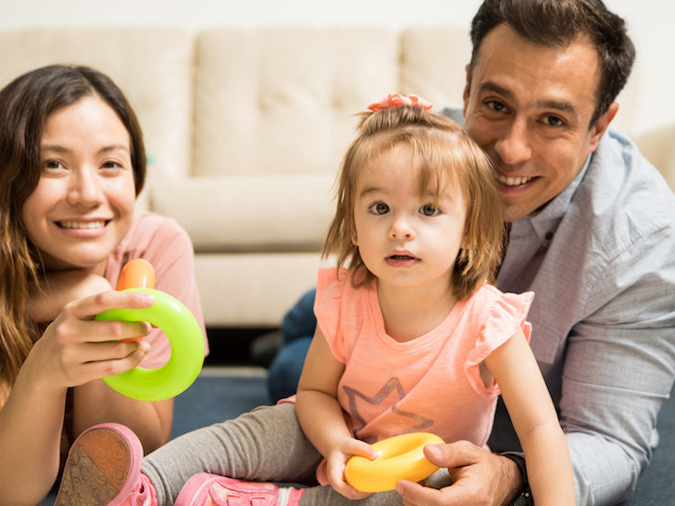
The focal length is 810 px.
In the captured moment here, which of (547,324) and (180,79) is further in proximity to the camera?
(180,79)

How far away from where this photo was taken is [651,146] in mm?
2362

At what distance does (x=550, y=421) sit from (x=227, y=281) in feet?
5.12

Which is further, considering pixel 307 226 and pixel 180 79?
pixel 180 79

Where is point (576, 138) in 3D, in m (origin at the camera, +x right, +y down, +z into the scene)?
(0.35, -0.17, 1.19)

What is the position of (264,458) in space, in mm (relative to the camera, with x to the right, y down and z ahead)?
(-97, 275, 1086)

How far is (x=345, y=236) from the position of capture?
1.11 metres

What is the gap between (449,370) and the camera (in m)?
1.03

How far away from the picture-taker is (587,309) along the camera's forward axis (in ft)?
3.98

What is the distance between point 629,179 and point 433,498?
2.12 feet

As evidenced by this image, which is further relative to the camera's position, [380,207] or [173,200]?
[173,200]

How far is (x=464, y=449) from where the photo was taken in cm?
95

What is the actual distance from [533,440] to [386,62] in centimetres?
236

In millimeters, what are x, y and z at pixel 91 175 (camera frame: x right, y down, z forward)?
(-347, -110, 1157)

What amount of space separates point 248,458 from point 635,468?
1.81 ft

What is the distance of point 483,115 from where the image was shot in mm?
1215

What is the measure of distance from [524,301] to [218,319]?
1.51 m

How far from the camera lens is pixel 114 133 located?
1196mm

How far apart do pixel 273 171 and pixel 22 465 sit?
82.9 inches

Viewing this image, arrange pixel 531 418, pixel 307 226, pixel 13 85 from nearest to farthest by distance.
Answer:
pixel 531 418 → pixel 13 85 → pixel 307 226

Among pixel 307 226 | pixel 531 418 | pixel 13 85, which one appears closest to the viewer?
pixel 531 418

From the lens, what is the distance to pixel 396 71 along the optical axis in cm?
315

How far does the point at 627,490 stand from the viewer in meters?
1.16
